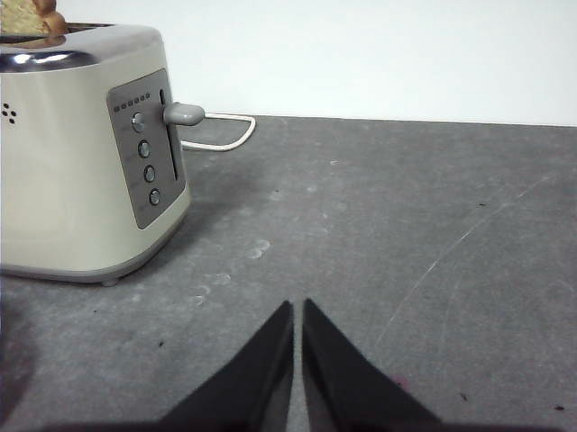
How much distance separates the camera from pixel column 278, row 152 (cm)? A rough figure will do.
58 cm.

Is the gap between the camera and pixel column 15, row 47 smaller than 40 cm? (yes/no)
Yes.

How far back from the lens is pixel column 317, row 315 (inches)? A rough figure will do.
4 in.

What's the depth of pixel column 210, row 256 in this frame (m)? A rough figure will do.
0.37 m.

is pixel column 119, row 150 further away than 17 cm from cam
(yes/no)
Yes.

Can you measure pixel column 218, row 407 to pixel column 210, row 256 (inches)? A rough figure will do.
12 in.

